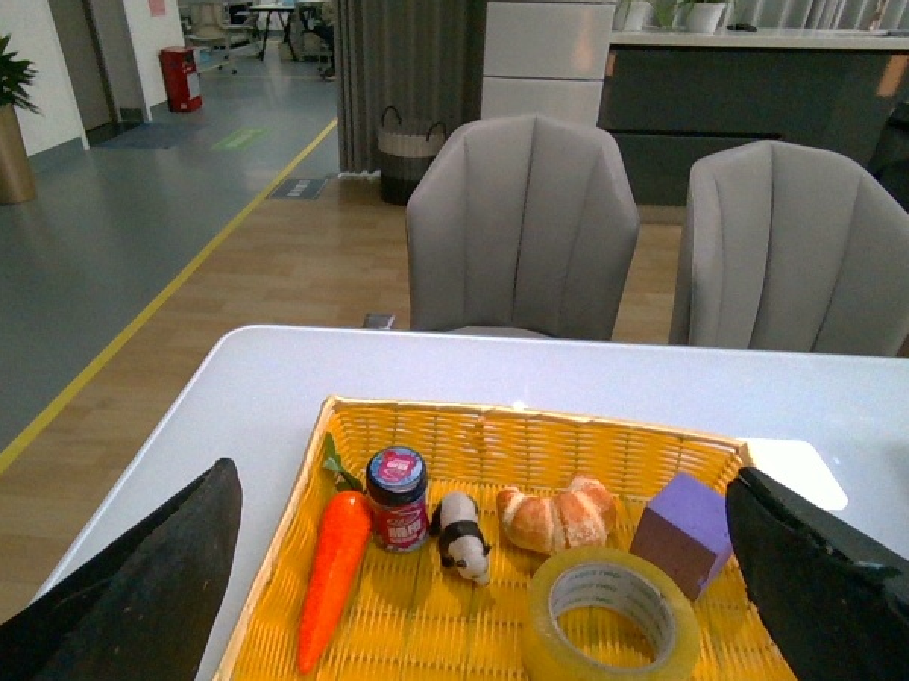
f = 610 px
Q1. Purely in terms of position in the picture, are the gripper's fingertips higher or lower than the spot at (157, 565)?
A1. higher

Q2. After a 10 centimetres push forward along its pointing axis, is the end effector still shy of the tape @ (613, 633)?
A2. yes

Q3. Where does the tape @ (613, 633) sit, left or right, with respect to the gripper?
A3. right

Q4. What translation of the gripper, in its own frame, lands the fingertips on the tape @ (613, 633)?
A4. right: 13.0 centimetres, down: 32.2 centimetres and forward: 20.0 centimetres

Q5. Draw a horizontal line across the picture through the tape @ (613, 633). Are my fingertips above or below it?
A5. above

